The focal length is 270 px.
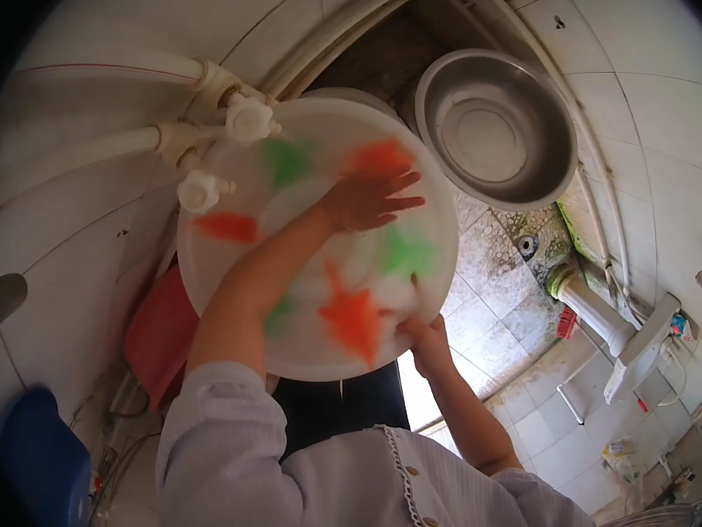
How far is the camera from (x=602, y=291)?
1159mm

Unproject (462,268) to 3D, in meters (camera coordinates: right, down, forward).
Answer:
(0.525, 0.019, 1.204)

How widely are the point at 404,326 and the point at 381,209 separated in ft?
0.582

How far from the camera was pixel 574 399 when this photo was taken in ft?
3.796

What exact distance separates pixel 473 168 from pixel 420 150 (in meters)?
0.331

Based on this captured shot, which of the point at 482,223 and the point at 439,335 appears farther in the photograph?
the point at 482,223

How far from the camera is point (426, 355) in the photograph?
0.337 metres

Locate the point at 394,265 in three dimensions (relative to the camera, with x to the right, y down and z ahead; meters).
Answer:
(0.073, 0.003, 0.447)

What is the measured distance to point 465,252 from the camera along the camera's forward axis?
1160mm

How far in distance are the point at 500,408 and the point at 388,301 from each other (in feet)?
6.374

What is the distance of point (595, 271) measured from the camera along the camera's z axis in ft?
3.602

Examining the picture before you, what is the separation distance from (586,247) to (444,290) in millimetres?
1326

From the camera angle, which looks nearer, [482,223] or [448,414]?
[448,414]

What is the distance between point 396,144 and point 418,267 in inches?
7.37

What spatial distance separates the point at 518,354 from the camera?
5.251 feet

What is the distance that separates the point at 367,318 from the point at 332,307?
6.4 centimetres

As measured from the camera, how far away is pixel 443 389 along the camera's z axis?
1.082 feet

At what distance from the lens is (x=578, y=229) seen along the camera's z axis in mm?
1021

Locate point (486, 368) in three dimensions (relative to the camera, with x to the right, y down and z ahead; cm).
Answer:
(94.7, 73.6, 162.2)

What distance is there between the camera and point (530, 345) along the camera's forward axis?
1547 millimetres
